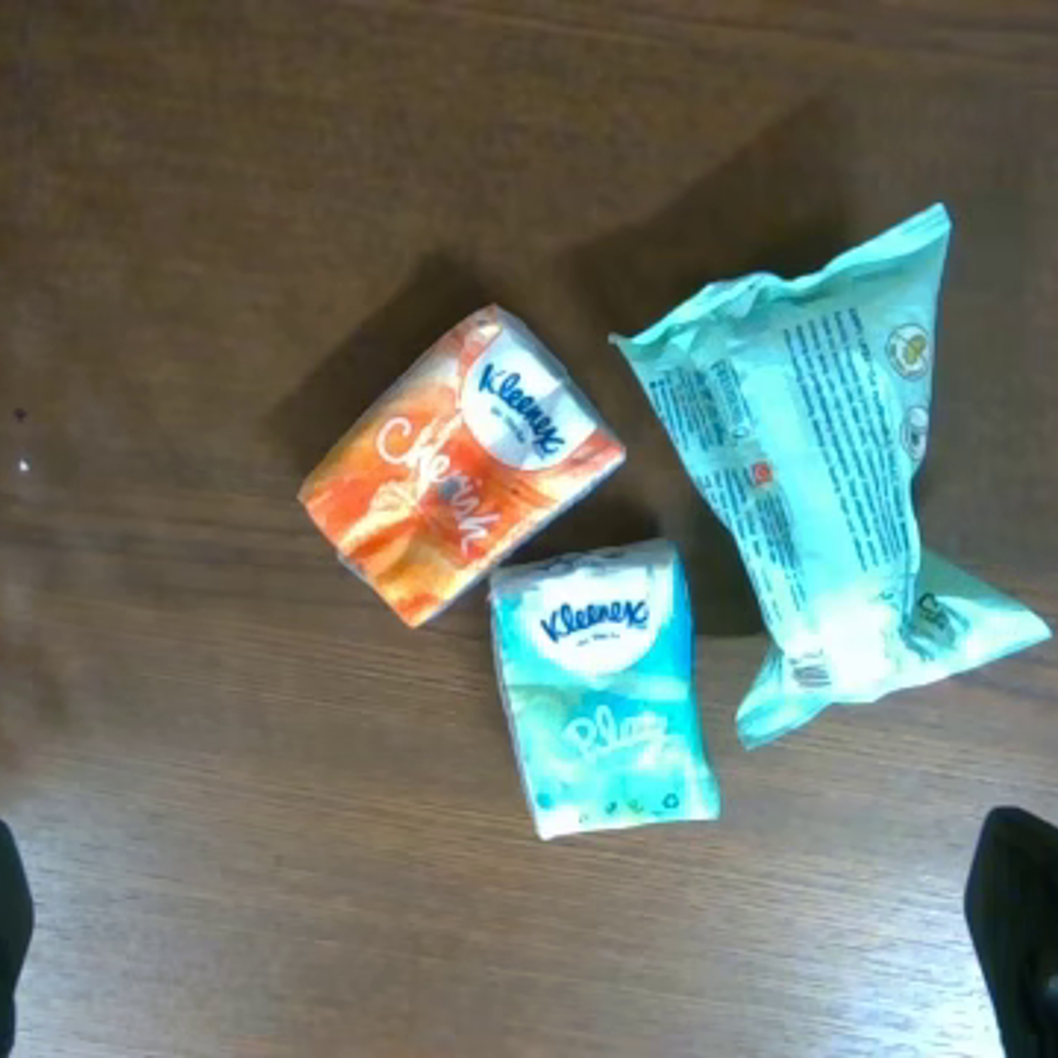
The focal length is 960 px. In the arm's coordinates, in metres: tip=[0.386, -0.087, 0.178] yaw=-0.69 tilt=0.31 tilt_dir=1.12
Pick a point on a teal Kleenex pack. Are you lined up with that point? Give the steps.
Teal Kleenex pack: pixel (592, 612)
Spot straight below the gripper: (548, 563)
Offset right in the picture ≈ 0.012 m
Offset up in the picture ≈ -0.012 m
Picture right, in the arm's axes = (cos(yaw), sin(yaw)) = (cos(-0.69), sin(-0.69)) = (0.771, -0.637)
Picture up, in the arm's axes = (-sin(yaw), cos(yaw)) = (0.637, 0.771)
Move = offset right × picture right + offset up × picture up = 0.012 × (0.771, -0.637) + (-0.012) × (0.637, 0.771) = (0.002, -0.017) m
Target = tip + move = (0.386, -0.087) + (0.002, -0.017) = (0.388, -0.104) m
Distance to move = √(0.002² + (-0.017)²) = 0.017 m
Lined up (within 0.02 m)? 0.017 < 0.02, so yes
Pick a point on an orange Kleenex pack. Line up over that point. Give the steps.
Orange Kleenex pack: pixel (480, 445)
Spot straight below the gripper: (548, 563)
Offset right in the picture ≈ -0.018 m
Offset up in the picture ≈ 0.030 m
Picture right, in the arm's axes = (cos(yaw), sin(yaw)) = (cos(-0.69), sin(-0.69)) = (0.771, -0.637)
Picture up, in the arm's axes = (-sin(yaw), cos(yaw)) = (0.637, 0.771)
Move = offset right × picture right + offset up × picture up = -0.018 × (0.771, -0.637) + 0.030 × (0.637, 0.771) = (0.005, 0.035) m
Target = tip + move = (0.386, -0.087) + (0.005, 0.035) = (0.391, -0.052) m
Distance to move = √(0.005² + 0.035²) = 0.035 m
Lined up before moving (within 0.02 m)? 0.035 ≥ 0.02, so no
